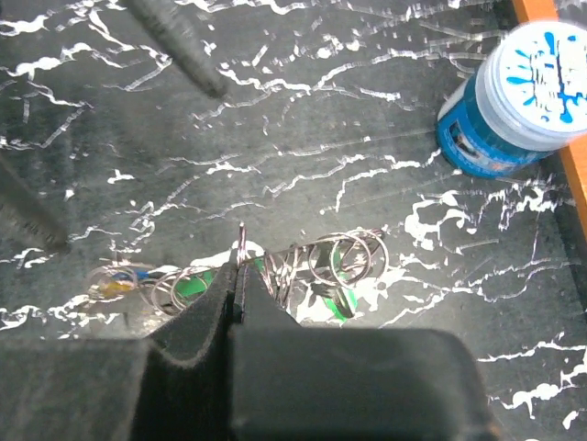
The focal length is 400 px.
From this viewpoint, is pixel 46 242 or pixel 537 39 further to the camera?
pixel 537 39

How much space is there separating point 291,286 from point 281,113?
115 mm

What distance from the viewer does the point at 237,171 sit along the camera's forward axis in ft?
0.851

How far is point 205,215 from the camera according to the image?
0.252m

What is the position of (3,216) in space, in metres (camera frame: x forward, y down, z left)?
(0.095, -0.001, 0.074)

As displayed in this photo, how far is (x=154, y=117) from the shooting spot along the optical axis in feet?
0.860

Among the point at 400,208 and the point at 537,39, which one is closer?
the point at 537,39

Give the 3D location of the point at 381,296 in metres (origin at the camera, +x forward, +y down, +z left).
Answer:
(0.251, 0.047, -0.054)

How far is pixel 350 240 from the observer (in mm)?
255

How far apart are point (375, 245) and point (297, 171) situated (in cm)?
6.9

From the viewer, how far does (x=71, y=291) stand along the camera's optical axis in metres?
0.236

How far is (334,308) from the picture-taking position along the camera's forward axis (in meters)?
0.247

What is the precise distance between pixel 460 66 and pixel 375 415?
0.305 meters

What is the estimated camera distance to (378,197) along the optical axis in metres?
0.264

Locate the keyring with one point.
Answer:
(242, 241)

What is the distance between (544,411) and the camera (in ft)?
0.809

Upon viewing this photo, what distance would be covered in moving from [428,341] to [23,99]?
0.312m

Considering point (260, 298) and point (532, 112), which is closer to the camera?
point (260, 298)
